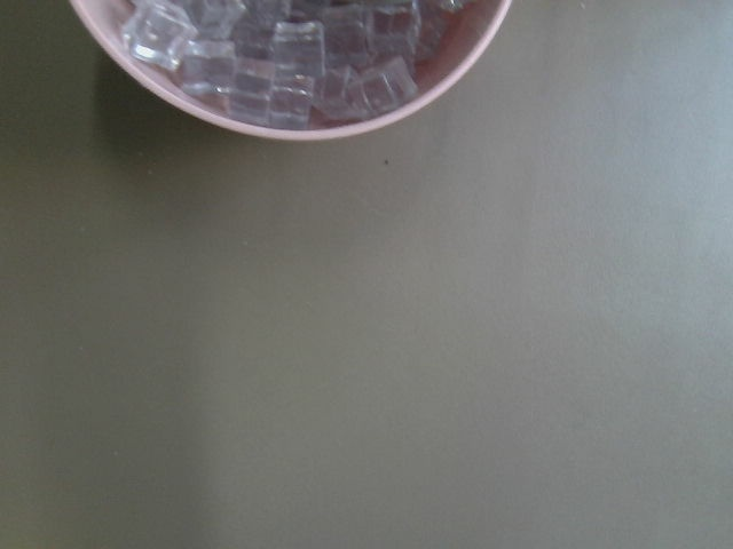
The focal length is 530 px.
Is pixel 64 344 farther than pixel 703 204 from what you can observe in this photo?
No

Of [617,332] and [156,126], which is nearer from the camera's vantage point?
[156,126]

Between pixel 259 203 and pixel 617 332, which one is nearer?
pixel 259 203

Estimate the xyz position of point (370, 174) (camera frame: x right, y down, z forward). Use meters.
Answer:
(0.001, -0.057, 0.307)

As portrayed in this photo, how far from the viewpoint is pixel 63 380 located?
300 mm

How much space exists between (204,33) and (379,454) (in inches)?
9.78

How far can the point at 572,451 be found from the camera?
330 millimetres

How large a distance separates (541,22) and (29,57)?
11.33 inches

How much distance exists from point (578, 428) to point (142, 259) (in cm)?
28.0

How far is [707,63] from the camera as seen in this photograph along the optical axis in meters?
0.32

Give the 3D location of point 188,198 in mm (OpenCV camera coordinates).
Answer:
(-101, -42, 299)

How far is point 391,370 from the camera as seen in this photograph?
12.44 inches

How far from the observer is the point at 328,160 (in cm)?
30.4

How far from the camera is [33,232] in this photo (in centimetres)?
29.3

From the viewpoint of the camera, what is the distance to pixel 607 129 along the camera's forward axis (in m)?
0.32

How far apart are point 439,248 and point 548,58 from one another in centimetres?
12.8

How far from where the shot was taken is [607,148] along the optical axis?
1.043 ft

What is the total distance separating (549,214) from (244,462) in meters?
0.23

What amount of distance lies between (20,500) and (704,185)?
1.470 feet

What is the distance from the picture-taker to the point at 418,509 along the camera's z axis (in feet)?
1.06

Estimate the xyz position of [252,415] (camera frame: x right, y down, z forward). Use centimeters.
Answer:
(-6.8, 8.4, 31.1)
